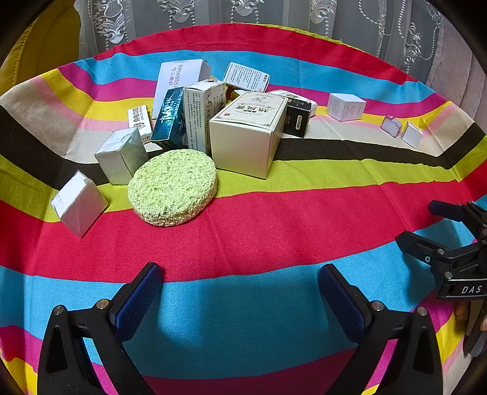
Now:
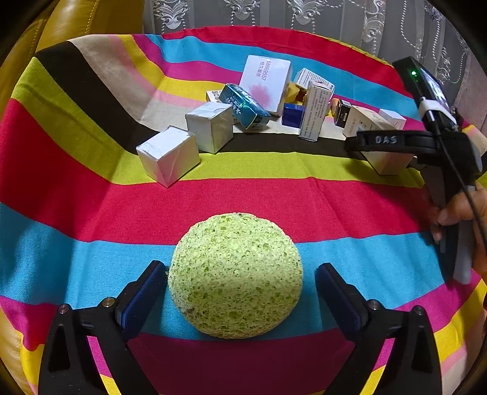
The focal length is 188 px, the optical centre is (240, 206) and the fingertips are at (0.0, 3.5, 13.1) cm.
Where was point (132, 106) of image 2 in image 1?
[57, 144]
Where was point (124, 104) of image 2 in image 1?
[48, 144]
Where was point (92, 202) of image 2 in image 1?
[31, 240]
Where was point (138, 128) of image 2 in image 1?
[63, 164]
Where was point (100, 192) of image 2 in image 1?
[36, 231]
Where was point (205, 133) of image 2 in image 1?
[118, 166]
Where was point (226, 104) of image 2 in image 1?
[136, 126]
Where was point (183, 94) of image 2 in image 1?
[108, 117]
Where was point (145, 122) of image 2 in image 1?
[70, 156]
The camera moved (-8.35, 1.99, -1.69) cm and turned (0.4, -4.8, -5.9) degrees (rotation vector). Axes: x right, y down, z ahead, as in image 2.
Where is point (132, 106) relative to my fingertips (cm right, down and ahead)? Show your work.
Same point in image 1: (57, 144)
Lens distortion: too large to triangulate
Depth by eye: about 18.4 cm
Right of the camera: about -13.7 cm
Down from the camera: about -12.7 cm
Offset = (right, down, depth) - fingertips = (-13.7, -12.7, 18.4) - (0.0, 3.5, 13.1) = (-13.7, -16.2, 5.3) cm
Would the fingertips close on that exact spot? no
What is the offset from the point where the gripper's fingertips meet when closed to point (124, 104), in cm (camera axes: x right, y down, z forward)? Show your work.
Same point in image 1: (48, 144)
Lens distortion: too large to triangulate
Depth by eye: about 17.0 cm
Right of the camera: about -14.1 cm
Down from the camera: about -12.5 cm
Offset = (right, down, depth) - fingertips = (-14.1, -12.5, 17.0) - (0.0, 3.5, 13.1) = (-14.1, -16.0, 3.9) cm
Would the fingertips close on that exact spot? no
